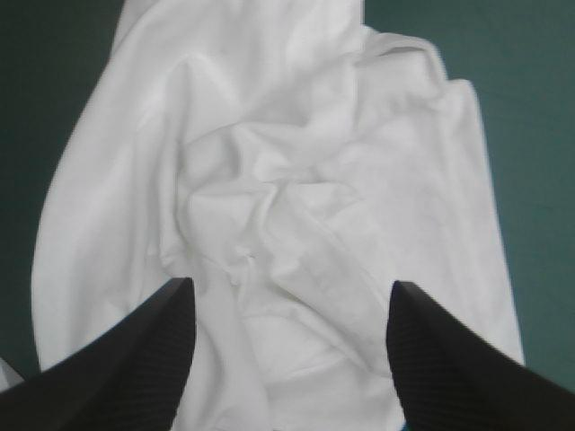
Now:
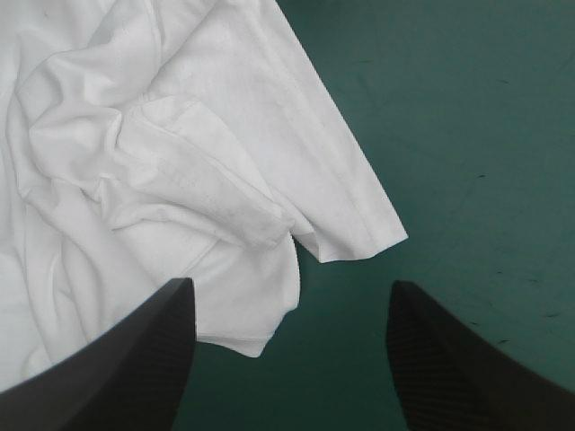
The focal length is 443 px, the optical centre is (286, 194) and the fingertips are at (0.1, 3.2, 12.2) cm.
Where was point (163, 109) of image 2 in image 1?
[320, 197]
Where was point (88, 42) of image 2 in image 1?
[262, 98]
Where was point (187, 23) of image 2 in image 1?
[380, 118]
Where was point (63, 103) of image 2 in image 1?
[238, 179]
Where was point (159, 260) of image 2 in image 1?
[273, 357]
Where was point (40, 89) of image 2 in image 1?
[213, 152]
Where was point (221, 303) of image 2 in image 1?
[317, 410]
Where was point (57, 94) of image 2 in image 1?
[231, 165]
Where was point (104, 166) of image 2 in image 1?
[249, 247]
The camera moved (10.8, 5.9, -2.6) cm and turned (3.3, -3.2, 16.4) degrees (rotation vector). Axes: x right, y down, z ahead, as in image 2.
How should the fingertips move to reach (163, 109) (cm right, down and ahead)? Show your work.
Same point in image 1: (320, 197)
Lens distortion: small
With the camera's turn undone = (320, 197) rotated by (-3.3, 3.2, -16.4) degrees = (348, 209)
Shift in x = 348 - 163 = 185 px
Pixels from centre = 348 - 286 = 62 px
Depth = (focal length × move right - pixels from centre × move ahead) / shift = (443 × 10.8 - 62 × (-2.6)) / 185 = (4784.4 - (-161.2)) / 185 = 4945.6 / 185 = 26.7 cm
Right of the camera = (x - centre x) × depth / focal length = (163 - 286) × 26.7 / 443 = -7.4 cm
Down from the camera = (y - centre y) × depth / focal length = (109 - 194) × 26.7 / 443 = -5.1 cm
Offset = (right, down, depth) - fingertips = (-7.4, -5.1, 26.7) - (0.1, 3.2, 12.2) = (-7.5, -8.3, 14.5) cm
If I closed now, would that point be between the fingertips? no
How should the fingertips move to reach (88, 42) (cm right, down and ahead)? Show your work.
Same point in image 1: (262, 98)
Lens distortion: small
With the camera's turn undone = (262, 98) rotated by (-3.3, 3.2, -16.4) degrees = (264, 131)
Shift in x = 264 - 88 = 176 px
Pixels from centre = 264 - 286 = -22 px
Depth = (focal length × move right - pixels from centre × move ahead) / shift = (443 × 10.8 - (-22) × (-2.6)) / 176 = (4784.4 - 57.2) / 176 = 4727.2 / 176 = 26.9 cm
Right of the camera ≈ -11.8 cm
Down from the camera ≈ -9.1 cm
Offset = (right, down, depth) - fingertips = (-11.8, -9.1, 26.9) - (0.1, 3.2, 12.2) = (-11.9, -12.3, 14.7) cm
If I closed now, would that point be between the fingertips? no
